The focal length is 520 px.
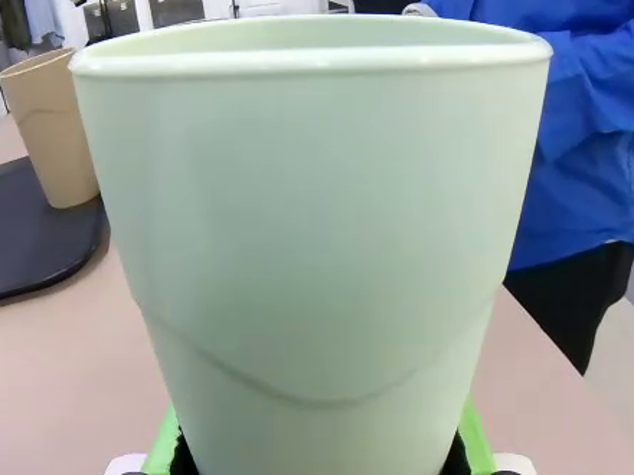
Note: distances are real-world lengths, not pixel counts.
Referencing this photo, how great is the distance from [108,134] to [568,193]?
529mm

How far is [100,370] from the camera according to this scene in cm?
31.5

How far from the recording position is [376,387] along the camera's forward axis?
0.079 m

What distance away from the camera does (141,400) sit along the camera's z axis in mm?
291

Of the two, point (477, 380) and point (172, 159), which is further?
point (477, 380)

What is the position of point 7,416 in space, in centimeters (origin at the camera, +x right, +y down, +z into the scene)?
(-19.8, 11.3, 28.3)

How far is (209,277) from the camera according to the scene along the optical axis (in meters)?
0.068

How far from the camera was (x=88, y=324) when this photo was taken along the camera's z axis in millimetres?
356

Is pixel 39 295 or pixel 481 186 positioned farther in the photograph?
pixel 39 295

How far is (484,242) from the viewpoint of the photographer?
7.2cm

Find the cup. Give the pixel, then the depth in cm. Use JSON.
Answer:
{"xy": [309, 268], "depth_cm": 6.5}

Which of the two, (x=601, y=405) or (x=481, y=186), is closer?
(x=481, y=186)

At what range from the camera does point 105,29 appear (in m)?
3.449

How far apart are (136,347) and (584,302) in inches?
19.80

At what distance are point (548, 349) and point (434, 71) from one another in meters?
0.284

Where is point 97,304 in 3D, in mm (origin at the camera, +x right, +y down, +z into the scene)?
(-167, 50, 374)

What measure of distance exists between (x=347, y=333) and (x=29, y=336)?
36.0 cm

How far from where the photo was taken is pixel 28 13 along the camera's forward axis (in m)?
3.124
